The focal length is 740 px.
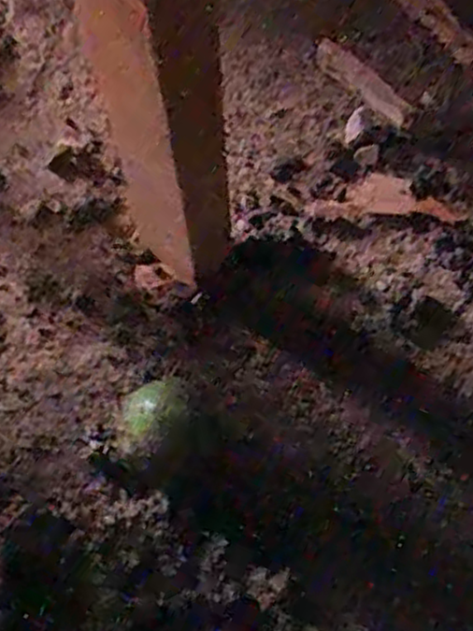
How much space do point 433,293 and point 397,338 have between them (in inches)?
1.56

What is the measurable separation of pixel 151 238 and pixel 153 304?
48 mm

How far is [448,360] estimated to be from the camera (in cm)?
48.4

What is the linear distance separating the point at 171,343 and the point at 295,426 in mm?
99

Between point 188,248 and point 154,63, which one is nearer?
point 188,248

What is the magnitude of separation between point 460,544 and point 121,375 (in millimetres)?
237

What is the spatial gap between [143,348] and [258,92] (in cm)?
22.5

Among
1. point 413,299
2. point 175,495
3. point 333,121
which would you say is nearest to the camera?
point 175,495

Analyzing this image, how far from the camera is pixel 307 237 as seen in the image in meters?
0.516

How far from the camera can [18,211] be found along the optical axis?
21.03 inches

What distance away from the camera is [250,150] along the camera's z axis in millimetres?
544

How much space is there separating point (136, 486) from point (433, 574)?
0.602 feet

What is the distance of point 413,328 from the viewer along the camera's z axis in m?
0.492

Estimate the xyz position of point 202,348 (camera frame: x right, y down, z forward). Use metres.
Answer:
(-0.023, 0.022, 0.490)

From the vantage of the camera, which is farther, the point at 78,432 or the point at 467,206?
the point at 467,206

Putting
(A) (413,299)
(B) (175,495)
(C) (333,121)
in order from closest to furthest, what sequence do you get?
(B) (175,495) → (A) (413,299) → (C) (333,121)

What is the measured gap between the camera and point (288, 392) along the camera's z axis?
48.2 centimetres

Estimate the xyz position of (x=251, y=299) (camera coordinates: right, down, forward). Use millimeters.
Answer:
(11, -11, 504)

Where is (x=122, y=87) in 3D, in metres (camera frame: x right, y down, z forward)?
(-0.086, -0.172, 0.567)

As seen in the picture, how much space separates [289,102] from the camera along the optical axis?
0.562 meters

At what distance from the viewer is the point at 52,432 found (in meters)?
0.467

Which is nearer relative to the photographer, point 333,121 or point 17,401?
point 17,401

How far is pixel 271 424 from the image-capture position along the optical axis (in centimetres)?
47.0
